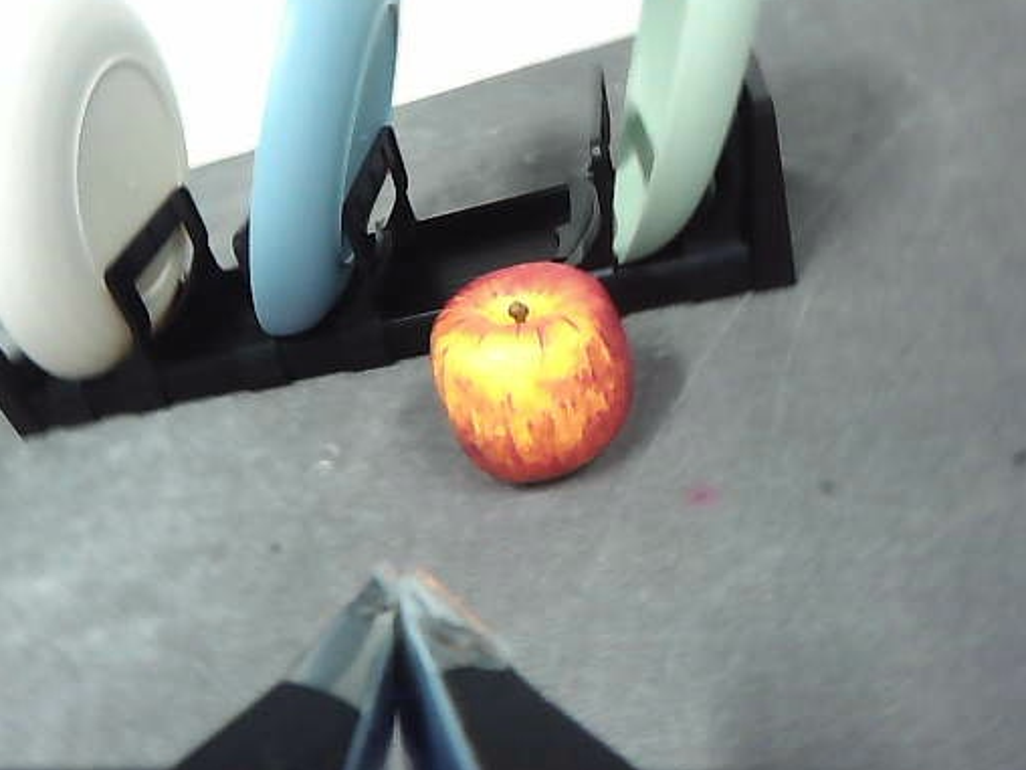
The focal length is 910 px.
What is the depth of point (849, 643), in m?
0.24
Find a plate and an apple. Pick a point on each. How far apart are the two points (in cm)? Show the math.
Plate: at (336, 55), depth ≈ 34.5 cm
Apple: at (530, 354), depth ≈ 29.1 cm
Gap across the image ≈ 13.4 cm
Depth gap = 34.5 - 29.1 = 5.4 cm
Distance = √(gap across the image² + depth gap²) = √(13.4² + 5.4²) = 14.4 cm
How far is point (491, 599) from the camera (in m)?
0.29
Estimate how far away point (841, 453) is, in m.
0.29
